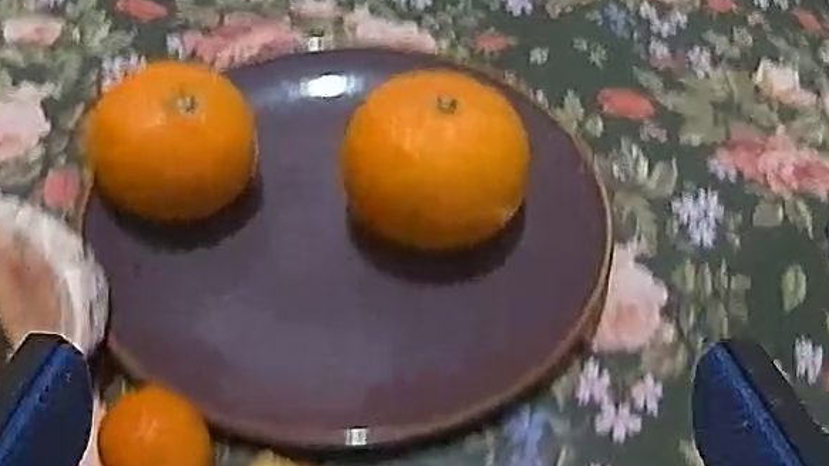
distance from the orange at <440, 148> to the dark purple plate at <306, 334> (mm)? Just the number. Answer: 78
Could you tell me whether the orange at <440, 148> would fit into a gap 100 mm wide? (Y/N) Answer: Y
